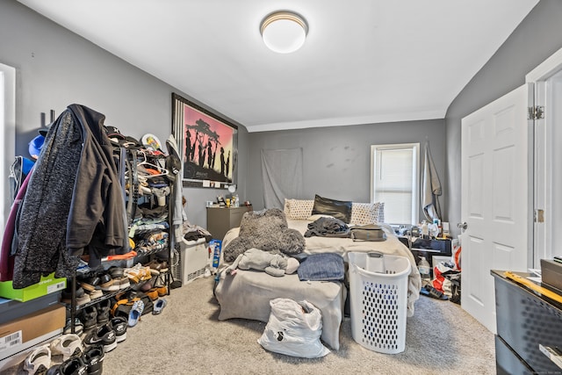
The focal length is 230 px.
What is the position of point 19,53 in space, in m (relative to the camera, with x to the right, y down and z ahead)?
(-1.86, -0.95, 1.65)

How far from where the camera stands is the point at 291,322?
1.57m

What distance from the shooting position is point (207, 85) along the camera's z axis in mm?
2922

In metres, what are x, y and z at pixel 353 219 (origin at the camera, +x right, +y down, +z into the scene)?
(1.10, 0.49, 3.53)

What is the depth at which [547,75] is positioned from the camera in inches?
57.6

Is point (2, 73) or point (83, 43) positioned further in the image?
point (83, 43)

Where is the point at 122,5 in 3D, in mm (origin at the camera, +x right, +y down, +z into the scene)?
(-1128, -1294, 1655)

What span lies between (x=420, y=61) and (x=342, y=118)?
1877 millimetres

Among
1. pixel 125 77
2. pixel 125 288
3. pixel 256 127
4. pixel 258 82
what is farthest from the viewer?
pixel 256 127

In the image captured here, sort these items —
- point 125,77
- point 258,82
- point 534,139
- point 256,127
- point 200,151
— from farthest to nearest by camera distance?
point 256,127, point 200,151, point 258,82, point 125,77, point 534,139

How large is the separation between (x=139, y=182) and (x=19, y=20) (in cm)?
134

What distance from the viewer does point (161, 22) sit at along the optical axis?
182 cm

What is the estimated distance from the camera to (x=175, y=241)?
2523 mm

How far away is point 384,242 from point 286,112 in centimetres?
269

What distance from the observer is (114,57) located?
90.2 inches

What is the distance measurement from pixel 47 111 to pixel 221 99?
196 cm

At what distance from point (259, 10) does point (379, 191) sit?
3329 mm

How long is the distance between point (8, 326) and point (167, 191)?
132cm

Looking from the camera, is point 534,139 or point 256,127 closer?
point 534,139

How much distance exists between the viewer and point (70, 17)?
5.87 feet

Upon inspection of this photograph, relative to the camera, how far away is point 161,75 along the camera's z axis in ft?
8.79

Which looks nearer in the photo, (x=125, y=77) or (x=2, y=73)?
(x=2, y=73)

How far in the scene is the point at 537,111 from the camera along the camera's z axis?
154 centimetres
